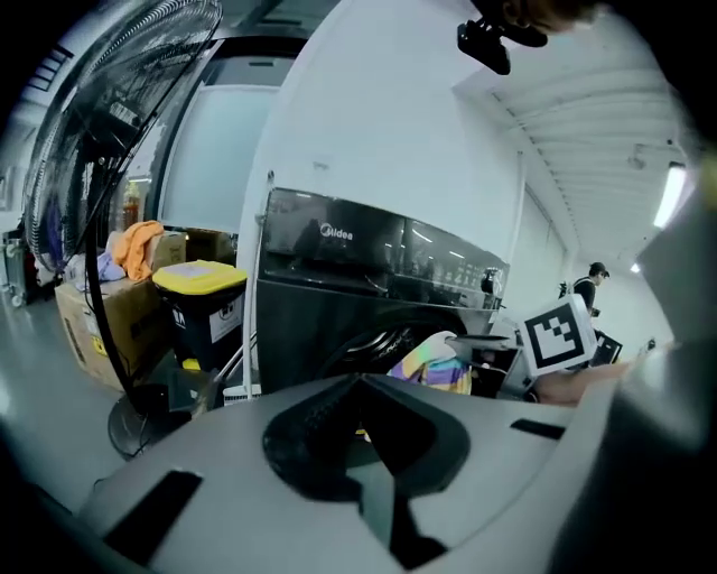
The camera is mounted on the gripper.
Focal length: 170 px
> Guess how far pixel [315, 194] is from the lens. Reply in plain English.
The camera is 22 cm from pixel [315, 194].
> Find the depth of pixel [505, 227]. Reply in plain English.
The camera is 135 cm from pixel [505, 227].
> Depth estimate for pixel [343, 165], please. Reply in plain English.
Somewhere near 85 cm.
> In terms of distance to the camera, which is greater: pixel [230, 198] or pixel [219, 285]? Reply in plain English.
That's pixel [230, 198].
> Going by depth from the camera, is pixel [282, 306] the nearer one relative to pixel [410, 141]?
yes
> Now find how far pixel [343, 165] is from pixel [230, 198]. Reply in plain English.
Looks like 88 cm.
